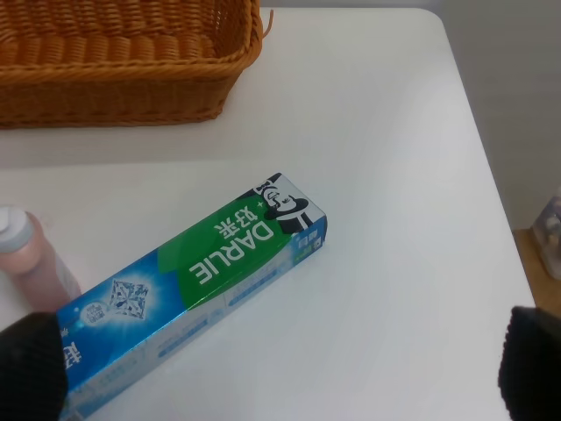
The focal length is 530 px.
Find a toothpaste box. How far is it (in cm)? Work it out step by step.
Location: (194, 281)
Edges: (147, 254), (201, 329)
Size in pixels = √((201 - 147)² + (329 - 254)²) = 92 px
Actual size ≈ 6.8 cm
Depth = focal length × actual size / size in pixels = 530 × 6.8 / 92 = 39.2 cm
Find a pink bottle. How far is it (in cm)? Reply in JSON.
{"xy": [31, 254], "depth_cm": 33.4}
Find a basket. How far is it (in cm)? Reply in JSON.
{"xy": [115, 92], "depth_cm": 47.5}
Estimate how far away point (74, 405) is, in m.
0.35
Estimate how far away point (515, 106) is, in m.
0.96
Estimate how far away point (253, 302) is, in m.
0.42
